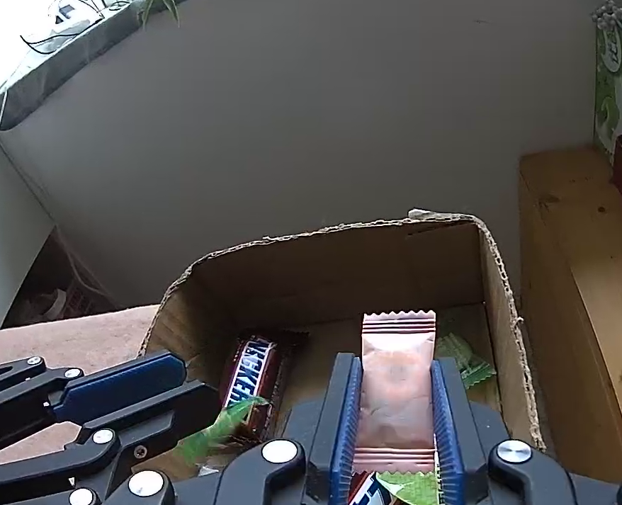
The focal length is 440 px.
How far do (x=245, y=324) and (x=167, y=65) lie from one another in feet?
1.694

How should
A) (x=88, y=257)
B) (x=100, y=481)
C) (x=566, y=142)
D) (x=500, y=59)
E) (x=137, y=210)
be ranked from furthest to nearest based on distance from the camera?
(x=88, y=257) > (x=137, y=210) > (x=566, y=142) > (x=500, y=59) > (x=100, y=481)

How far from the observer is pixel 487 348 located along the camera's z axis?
0.198m

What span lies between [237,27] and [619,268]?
62.2 centimetres

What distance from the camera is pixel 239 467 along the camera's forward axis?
0.076 meters

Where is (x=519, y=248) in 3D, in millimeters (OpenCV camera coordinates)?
(426, -10, 826)

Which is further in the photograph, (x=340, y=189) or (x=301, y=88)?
(x=340, y=189)

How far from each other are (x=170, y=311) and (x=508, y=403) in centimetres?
17.3

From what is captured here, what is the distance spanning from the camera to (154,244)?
2.932 ft

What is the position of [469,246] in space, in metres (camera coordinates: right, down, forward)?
(0.073, -0.003, 0.194)

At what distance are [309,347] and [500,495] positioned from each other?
7.22 inches

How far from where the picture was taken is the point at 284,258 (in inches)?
8.91

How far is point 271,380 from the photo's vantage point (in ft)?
0.711

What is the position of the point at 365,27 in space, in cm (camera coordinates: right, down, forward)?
(6.5, -31.6, 55.6)

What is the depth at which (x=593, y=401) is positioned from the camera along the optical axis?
1.392ft

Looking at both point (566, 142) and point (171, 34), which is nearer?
point (171, 34)

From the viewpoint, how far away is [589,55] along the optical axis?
1.728 ft

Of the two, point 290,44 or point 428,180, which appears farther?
point 428,180

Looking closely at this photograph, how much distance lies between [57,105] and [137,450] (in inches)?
29.85

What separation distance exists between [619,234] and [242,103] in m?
0.594

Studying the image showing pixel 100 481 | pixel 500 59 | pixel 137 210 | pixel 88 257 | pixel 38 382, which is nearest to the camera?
pixel 100 481

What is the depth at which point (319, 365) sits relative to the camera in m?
0.235

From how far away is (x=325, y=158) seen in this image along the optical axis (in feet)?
2.353
